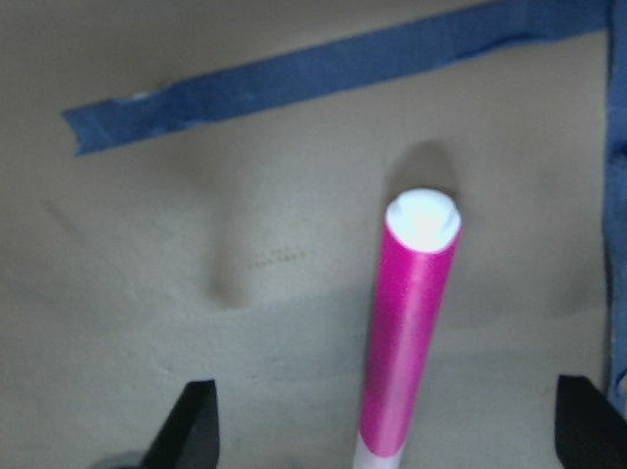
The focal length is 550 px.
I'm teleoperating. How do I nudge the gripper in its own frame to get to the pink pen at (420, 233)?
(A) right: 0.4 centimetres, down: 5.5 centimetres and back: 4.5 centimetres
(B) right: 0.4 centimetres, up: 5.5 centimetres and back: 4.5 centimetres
(B) right: 0.4 centimetres, up: 5.5 centimetres and back: 4.5 centimetres
